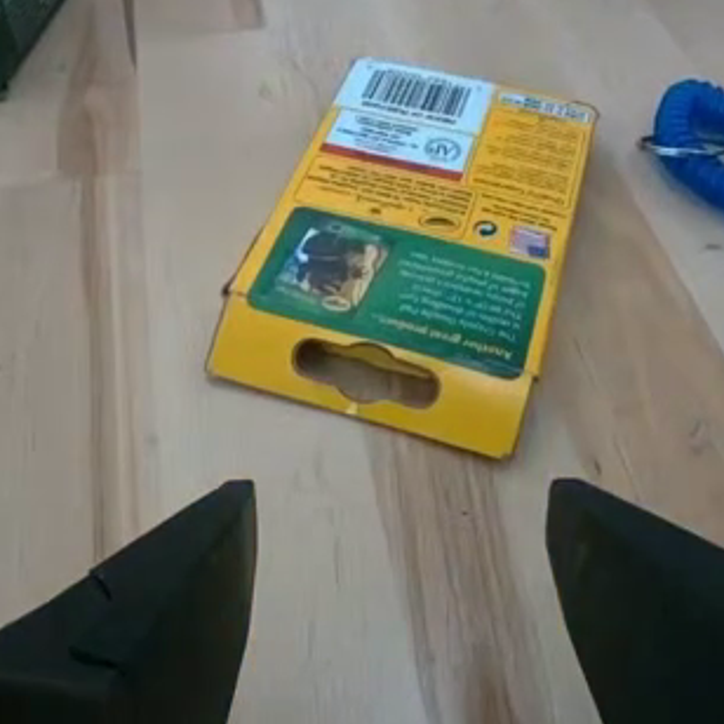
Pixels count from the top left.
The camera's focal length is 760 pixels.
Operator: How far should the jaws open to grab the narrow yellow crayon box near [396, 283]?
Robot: 6.9 centimetres
